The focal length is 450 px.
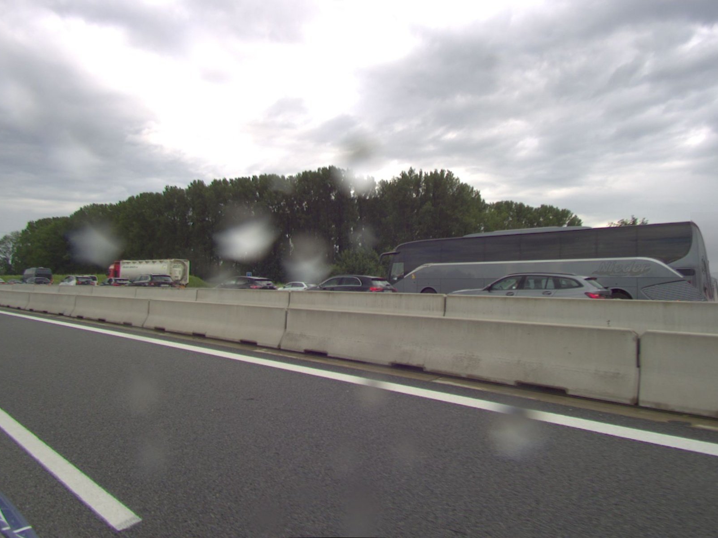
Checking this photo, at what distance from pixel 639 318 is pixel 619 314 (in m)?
0.33

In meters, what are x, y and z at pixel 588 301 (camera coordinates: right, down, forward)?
(4.79, 0.67, 9.57)

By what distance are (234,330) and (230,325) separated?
0.28 metres

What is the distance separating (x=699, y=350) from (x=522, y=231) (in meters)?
15.9

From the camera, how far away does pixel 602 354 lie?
5411 mm

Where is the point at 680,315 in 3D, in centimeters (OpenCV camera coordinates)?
(597, 84, 860)

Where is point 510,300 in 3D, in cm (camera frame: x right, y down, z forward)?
(353, 71, 1061)

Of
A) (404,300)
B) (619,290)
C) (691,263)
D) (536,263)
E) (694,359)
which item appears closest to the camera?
(694,359)

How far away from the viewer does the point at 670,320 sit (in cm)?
869

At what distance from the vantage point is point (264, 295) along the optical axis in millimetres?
16288

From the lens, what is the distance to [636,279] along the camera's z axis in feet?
56.6

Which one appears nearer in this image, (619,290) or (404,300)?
(404,300)

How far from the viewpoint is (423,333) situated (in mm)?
6920

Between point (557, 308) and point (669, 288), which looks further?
point (669, 288)

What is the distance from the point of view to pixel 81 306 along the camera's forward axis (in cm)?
1608

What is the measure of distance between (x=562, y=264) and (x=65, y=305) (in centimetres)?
2007

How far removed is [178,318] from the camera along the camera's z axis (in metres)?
11.6

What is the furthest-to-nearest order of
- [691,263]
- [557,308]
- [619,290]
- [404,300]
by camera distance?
[619,290]
[691,263]
[404,300]
[557,308]

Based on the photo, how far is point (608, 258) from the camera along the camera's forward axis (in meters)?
17.8

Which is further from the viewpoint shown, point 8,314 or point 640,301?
point 8,314

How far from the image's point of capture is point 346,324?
26.1ft

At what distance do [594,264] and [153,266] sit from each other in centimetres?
4621

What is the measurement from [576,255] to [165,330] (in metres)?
15.6
